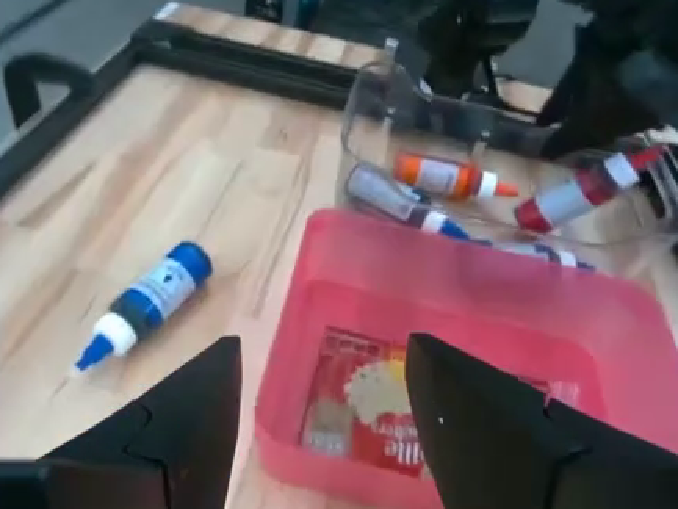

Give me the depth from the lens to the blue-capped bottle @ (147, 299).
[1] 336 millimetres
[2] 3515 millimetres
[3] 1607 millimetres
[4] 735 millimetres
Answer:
1
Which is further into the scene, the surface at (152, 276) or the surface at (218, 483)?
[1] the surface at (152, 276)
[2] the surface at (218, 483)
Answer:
1
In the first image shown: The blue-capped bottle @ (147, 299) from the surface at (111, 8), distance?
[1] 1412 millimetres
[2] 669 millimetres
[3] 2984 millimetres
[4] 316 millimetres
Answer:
3
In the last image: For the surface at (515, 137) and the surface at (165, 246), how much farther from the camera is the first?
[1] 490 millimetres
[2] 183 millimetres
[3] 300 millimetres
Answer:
2
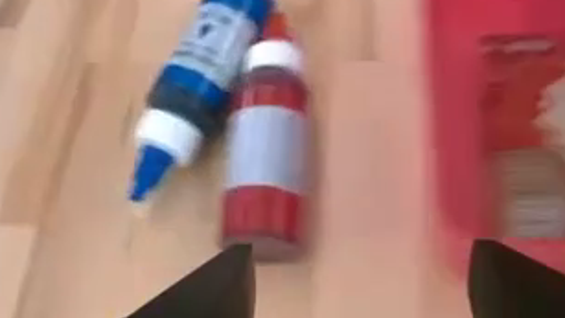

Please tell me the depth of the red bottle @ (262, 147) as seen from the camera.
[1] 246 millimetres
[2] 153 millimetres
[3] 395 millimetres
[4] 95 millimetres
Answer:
1
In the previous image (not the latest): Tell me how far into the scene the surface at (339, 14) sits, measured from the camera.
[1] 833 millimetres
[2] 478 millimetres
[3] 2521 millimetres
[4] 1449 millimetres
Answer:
3
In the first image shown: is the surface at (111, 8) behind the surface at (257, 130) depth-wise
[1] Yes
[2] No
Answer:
1
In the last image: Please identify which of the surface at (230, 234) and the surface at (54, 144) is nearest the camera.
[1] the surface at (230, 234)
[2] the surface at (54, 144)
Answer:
1
